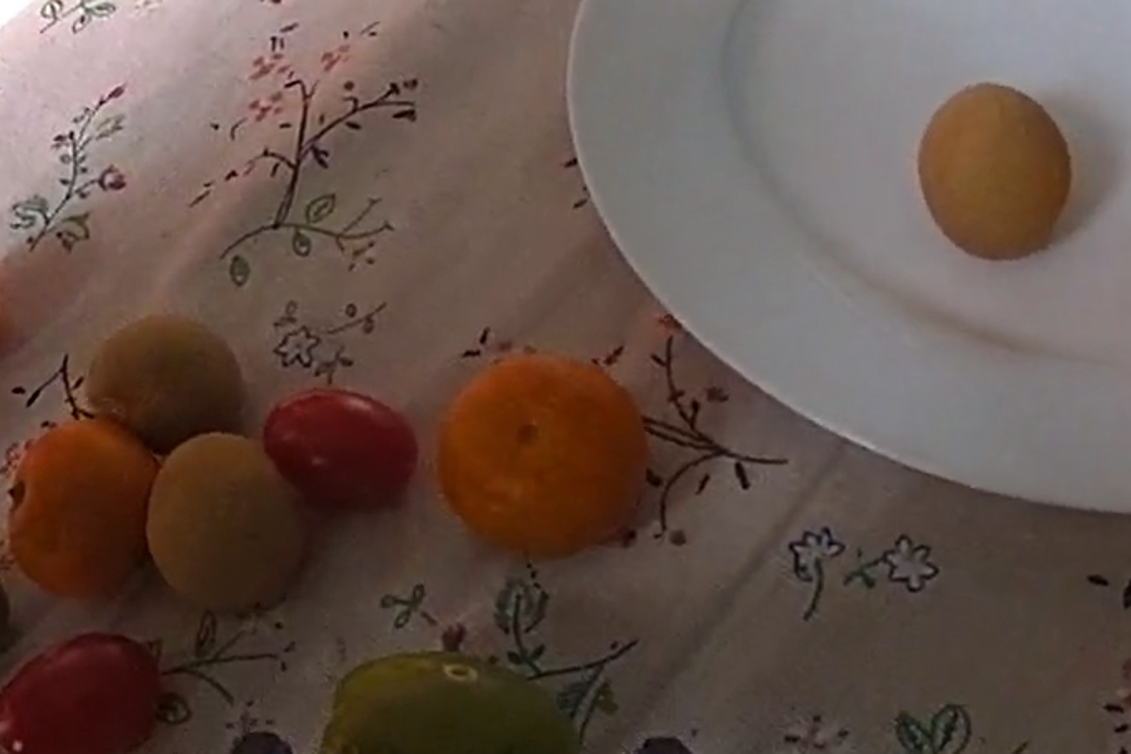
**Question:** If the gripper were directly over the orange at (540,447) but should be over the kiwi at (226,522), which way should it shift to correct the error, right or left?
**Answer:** left

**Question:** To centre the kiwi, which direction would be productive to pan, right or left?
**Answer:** left

